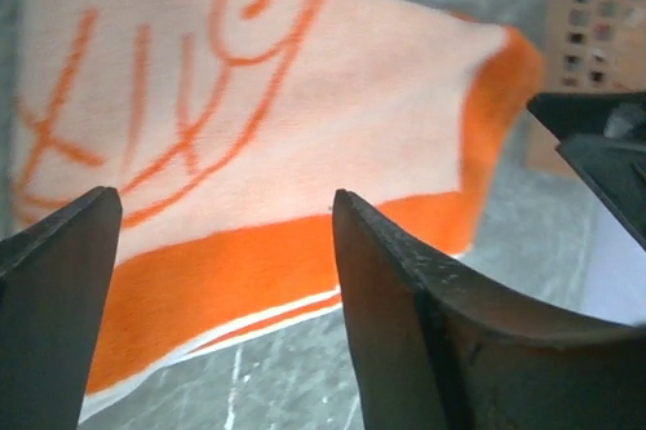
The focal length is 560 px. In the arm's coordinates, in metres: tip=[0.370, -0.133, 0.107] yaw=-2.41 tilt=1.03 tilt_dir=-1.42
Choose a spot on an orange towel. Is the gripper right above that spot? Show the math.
Orange towel: pixel (242, 85)
Where the gripper would land: (80, 163)
Error right in the picture: about 0.076 m
Error up in the picture: about 0.030 m
Picture right, in the arm's axes = (cos(yaw), sin(yaw)) = (cos(-2.41), sin(-2.41)) = (-0.744, -0.668)
Picture up, in the arm's axes = (-sin(yaw), cos(yaw)) = (0.668, -0.744)
Move = error right * picture right + error up * picture up = 0.076 * (-0.744, -0.668) + 0.030 * (0.668, -0.744) = (-0.037, -0.073) m
New position = tip + move = (0.370, -0.133) + (-0.037, -0.073) = (0.333, -0.206) m
Length of the move = sqrt((-0.037)^2 + (-0.073)^2) = 0.082 m
Lined up (within 0.02 m)? 0.082 >= 0.02, so no
